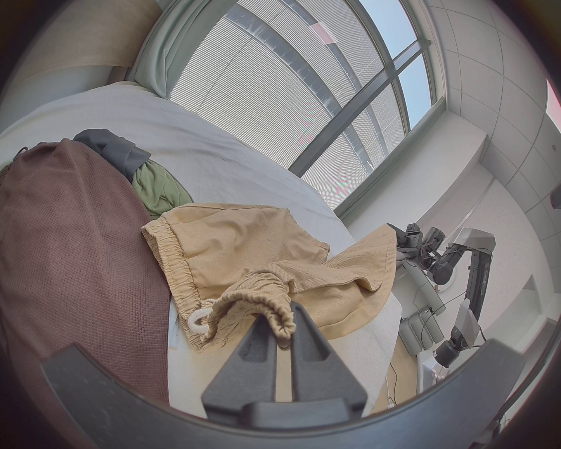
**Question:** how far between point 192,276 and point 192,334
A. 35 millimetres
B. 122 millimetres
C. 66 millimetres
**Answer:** C

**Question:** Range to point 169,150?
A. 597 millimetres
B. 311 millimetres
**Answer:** B

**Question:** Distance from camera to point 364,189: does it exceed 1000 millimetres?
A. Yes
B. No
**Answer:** A

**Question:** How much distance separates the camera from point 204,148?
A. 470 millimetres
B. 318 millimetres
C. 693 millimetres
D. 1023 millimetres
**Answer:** A

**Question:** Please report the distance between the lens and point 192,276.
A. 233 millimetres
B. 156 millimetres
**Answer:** B

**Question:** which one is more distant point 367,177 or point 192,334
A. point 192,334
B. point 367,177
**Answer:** B

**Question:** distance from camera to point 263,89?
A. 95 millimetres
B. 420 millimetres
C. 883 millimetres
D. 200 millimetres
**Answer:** C

